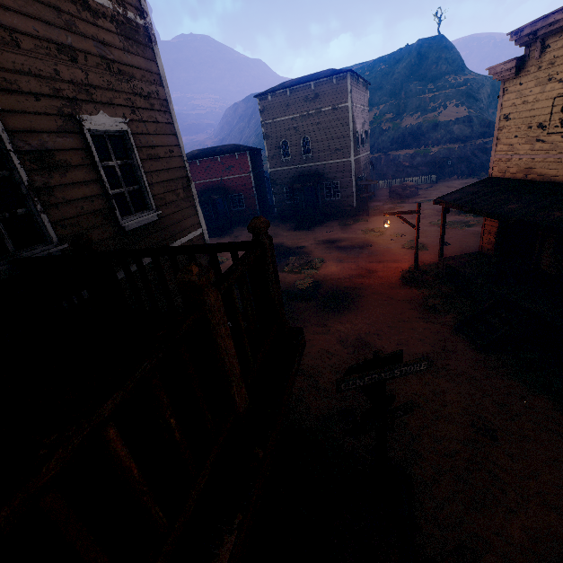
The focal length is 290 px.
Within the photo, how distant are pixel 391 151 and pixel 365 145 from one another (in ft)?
56.5

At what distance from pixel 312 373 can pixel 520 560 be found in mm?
5562

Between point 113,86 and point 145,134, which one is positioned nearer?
point 113,86

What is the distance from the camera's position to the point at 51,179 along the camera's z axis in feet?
12.3

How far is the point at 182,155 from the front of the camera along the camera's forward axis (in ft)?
21.0

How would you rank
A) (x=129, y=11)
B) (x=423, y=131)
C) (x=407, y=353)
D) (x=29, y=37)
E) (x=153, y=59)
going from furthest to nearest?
(x=423, y=131)
(x=407, y=353)
(x=153, y=59)
(x=129, y=11)
(x=29, y=37)

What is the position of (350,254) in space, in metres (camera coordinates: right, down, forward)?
(4.36, -1.69, 18.04)

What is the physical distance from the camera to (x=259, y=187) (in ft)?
103

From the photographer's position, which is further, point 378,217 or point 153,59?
point 378,217

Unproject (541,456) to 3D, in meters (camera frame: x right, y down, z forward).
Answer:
(5.34, 3.60, 5.87)

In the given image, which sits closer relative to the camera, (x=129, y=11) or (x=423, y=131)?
(x=129, y=11)

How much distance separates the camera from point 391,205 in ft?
92.7

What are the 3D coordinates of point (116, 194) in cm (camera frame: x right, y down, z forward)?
(-1586, -836, 2773)

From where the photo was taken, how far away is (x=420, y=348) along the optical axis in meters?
9.33

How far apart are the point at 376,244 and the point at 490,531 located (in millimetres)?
15767

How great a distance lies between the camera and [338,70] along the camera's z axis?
871 inches

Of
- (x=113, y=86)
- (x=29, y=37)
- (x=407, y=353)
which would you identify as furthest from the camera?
(x=407, y=353)

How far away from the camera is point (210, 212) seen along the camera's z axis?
1181 inches

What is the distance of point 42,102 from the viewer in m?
3.69

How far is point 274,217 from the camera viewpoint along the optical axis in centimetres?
3036

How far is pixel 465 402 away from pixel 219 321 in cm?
816

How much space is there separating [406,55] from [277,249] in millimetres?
58313

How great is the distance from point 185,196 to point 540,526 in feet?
30.0
